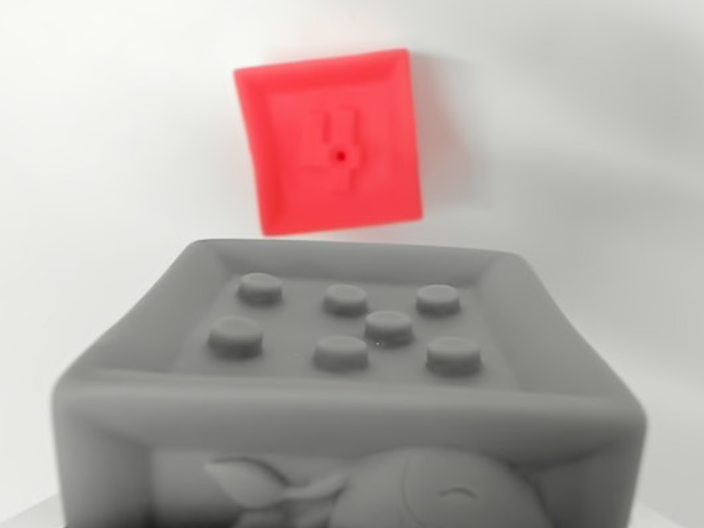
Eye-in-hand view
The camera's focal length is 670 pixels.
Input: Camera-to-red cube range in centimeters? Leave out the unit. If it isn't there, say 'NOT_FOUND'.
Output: 21.8
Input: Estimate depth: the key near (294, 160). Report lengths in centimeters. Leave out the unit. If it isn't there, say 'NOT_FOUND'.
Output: NOT_FOUND
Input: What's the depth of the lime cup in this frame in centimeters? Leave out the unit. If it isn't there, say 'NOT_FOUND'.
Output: NOT_FOUND
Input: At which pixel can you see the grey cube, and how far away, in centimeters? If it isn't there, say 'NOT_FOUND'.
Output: (347, 414), 6.8 centimetres
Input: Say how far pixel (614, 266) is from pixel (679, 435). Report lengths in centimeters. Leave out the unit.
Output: 8.6
